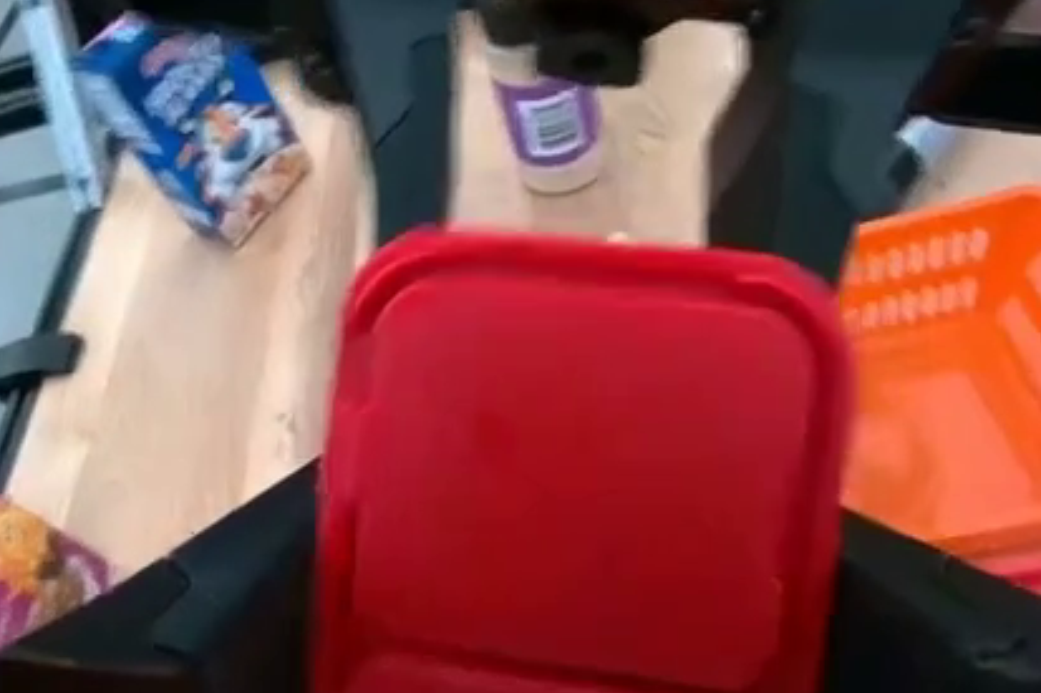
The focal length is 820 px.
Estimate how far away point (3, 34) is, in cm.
265.8
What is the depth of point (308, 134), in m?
0.507
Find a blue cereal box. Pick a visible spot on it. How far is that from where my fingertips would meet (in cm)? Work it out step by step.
Where the fingertips would meet: pixel (522, 487), depth ≈ 10.9 cm
Blue cereal box: pixel (175, 89), depth ≈ 40.1 cm
Forward = object depth - fingertip depth = 40.1 - 10.9 = 29.2 cm
Right of the fingertips ≈ -14.2 cm
Down from the fingertips ≈ -14.6 cm
Total distance = sqrt(forward^2 + right^2 + down^2) = sqrt(29.2^2 + (-14.2)^2 + (-14.6)^2) = 35.6 cm
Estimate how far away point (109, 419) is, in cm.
42.1
